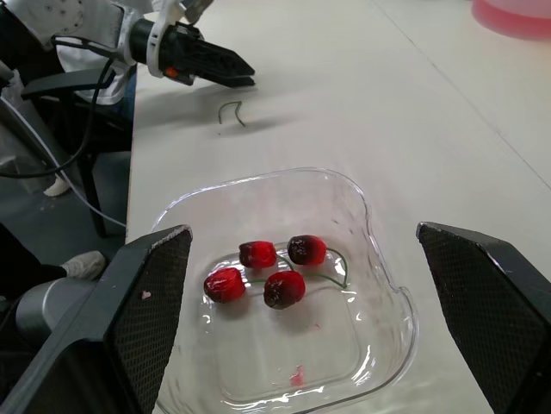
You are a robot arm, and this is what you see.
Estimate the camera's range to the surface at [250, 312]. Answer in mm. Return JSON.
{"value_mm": 272}
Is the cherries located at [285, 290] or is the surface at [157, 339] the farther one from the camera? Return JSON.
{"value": "cherries located at [285, 290]"}
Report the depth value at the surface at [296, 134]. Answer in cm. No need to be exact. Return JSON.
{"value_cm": 39}
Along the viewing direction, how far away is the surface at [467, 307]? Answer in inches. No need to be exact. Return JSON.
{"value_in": 3}
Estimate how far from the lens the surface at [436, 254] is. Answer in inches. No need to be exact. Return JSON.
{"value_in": 4}
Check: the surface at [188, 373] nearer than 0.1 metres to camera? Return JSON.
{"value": false}
